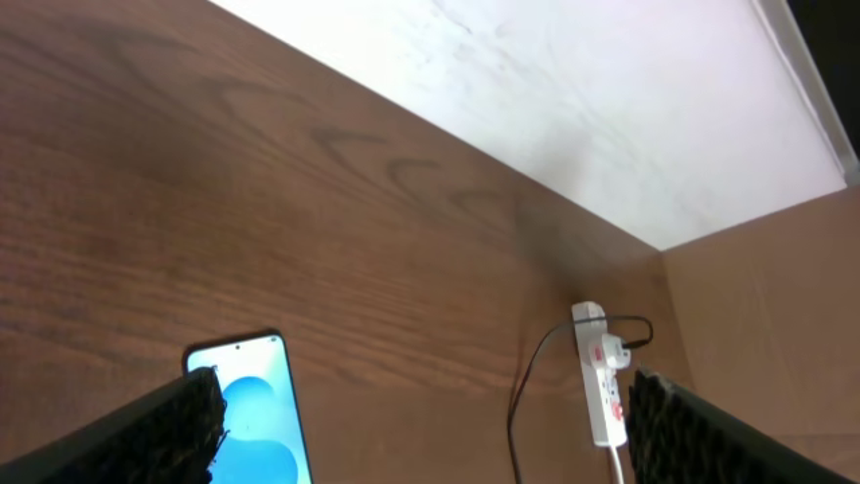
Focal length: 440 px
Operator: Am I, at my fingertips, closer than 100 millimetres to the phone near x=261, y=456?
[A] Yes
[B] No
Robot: B
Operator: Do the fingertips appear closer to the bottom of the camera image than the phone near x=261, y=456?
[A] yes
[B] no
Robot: B
